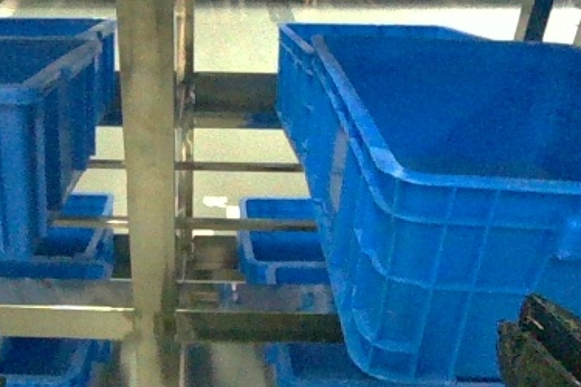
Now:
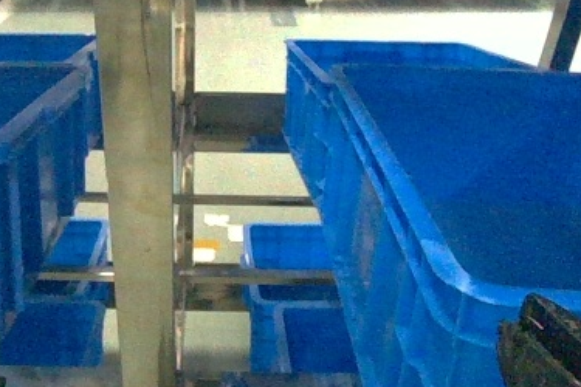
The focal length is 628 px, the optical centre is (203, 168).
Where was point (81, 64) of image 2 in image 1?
[91, 39]
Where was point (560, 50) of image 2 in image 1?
[530, 30]
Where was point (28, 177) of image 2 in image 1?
[50, 125]
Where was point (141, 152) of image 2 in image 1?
[150, 79]
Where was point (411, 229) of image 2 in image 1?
[365, 143]
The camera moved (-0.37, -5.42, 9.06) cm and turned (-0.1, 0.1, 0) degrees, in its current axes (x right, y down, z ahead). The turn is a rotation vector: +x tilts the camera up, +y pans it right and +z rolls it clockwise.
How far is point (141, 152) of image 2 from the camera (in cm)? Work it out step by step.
Same point in image 1: (150, 79)
Lens distortion: small
With the camera's turn undone = (150, 79) rotated by (0.1, -0.1, 0) degrees = (149, 78)
Disparity in y = 78 - 152 = -74 px
Pixels from centre = 78 - 168 = -90 px
Depth = (focal length · move down - pixels from centre · move ahead) / disparity = (628 · (-5.42) - (-90) · 9.06) / (-74) = (-3403.76 - (-815.4)) / (-74) = -2588.36 / (-74) = 35.0 cm
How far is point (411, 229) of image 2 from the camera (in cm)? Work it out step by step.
Same point in image 1: (365, 143)
Lens distortion: small
With the camera's turn undone = (365, 143) rotated by (0.1, -0.1, 0) degrees = (364, 142)
Disparity in y = 142 - 229 = -87 px
Pixels from centre = 142 - 168 = -26 px
Depth = (focal length · move down - pixels from centre · move ahead) / disparity = (628 · (-5.42) - (-26) · 9.06) / (-87) = (-3403.76 - (-235.56)) / (-87) = -3168.2 / (-87) = 36.4 cm
